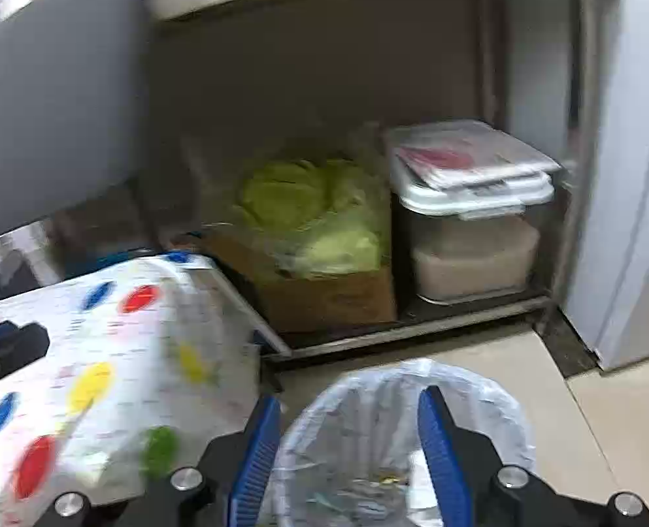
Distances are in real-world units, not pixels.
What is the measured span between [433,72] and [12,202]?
0.84 meters

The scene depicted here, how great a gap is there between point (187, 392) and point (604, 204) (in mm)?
685

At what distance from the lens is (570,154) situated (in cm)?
55.0

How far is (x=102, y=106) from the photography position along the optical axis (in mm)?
338

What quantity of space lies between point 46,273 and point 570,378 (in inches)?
53.08

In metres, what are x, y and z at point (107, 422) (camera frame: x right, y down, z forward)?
(-0.138, 0.095, 0.211)

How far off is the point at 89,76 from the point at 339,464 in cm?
50.8

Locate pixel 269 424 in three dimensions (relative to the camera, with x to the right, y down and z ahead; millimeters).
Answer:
(-16, 45, 106)

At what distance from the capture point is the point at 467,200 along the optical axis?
0.58 m

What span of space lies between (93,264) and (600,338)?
1.28 metres

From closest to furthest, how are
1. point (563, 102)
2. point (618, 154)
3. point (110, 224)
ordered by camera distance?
point (618, 154)
point (563, 102)
point (110, 224)

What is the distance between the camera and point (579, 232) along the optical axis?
2.149 feet

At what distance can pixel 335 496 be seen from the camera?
0.39 m

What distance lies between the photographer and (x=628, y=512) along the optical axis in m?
0.05

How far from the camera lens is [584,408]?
595mm

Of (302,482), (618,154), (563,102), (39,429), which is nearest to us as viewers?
(39,429)

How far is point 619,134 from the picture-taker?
484mm

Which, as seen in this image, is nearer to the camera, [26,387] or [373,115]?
[26,387]

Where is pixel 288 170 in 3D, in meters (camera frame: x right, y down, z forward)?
(-0.069, -0.177, 0.746)

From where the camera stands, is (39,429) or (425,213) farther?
(425,213)

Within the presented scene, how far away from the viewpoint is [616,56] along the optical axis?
16.86 inches

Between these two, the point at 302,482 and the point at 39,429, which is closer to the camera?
the point at 39,429

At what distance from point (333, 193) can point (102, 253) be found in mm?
714
